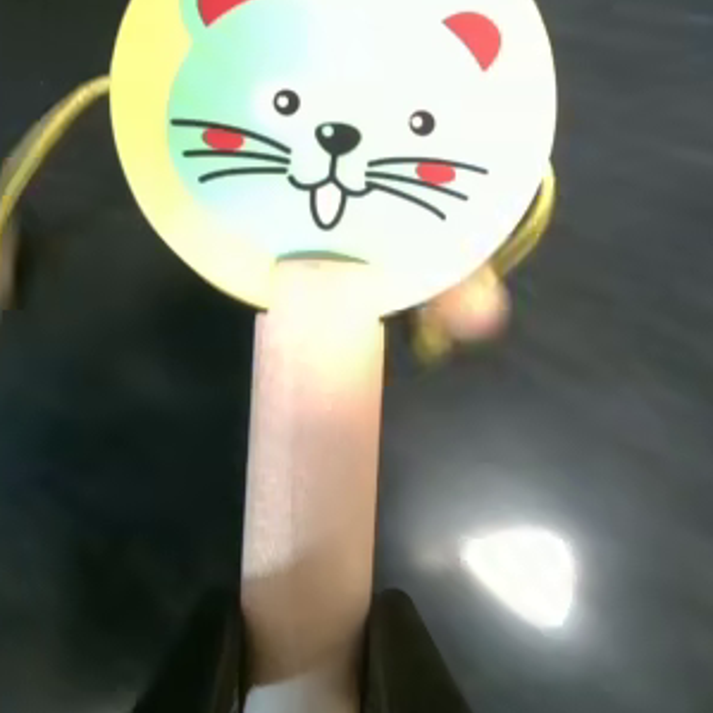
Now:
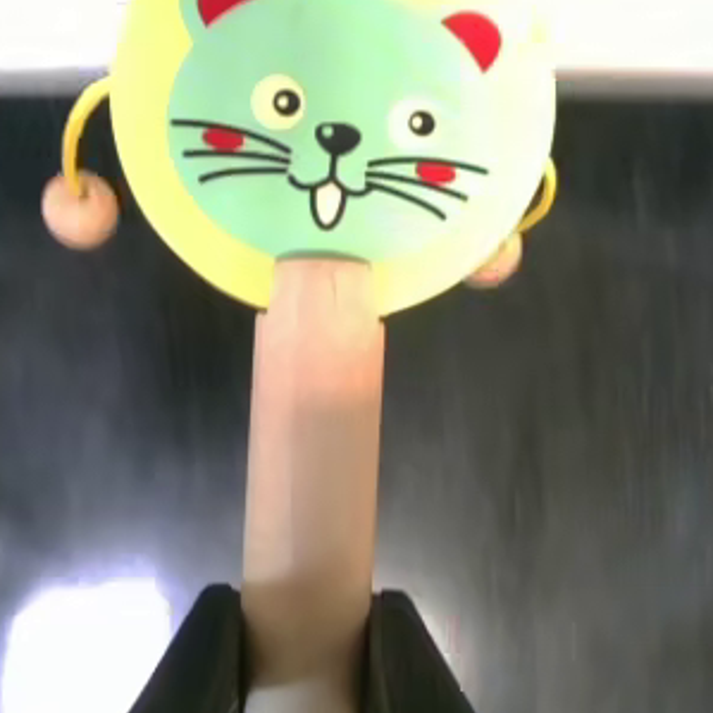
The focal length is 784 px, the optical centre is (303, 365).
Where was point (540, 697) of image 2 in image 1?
out of view
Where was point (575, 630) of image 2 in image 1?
out of view
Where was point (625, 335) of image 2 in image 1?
out of view
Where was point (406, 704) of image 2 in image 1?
on the gripper
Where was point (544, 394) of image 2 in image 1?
out of view
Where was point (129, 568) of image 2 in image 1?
out of view
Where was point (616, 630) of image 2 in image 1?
out of view
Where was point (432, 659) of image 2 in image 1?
on the gripper
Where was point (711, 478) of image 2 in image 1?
out of view
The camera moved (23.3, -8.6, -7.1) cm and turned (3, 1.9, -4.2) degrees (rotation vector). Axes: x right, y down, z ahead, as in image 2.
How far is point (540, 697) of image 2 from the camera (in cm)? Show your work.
In image 1: out of view, so can't triangulate
Depth ≈ 23.6 cm
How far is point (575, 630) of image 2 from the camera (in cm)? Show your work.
In image 1: out of view, so can't triangulate
Depth ≈ 23.8 cm
